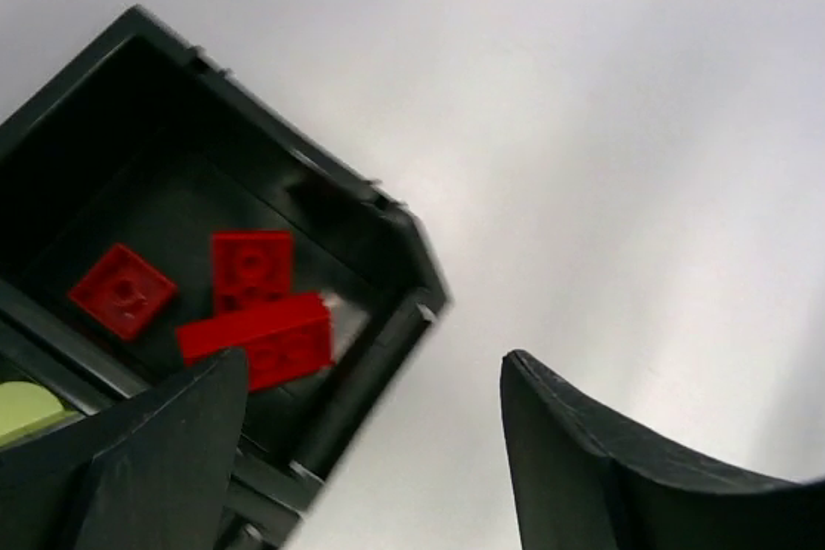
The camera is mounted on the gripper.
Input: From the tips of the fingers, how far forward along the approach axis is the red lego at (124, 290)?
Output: 80 mm.
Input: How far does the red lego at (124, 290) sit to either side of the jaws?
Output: 111 mm to the left to line up with the red lego at (124, 290).
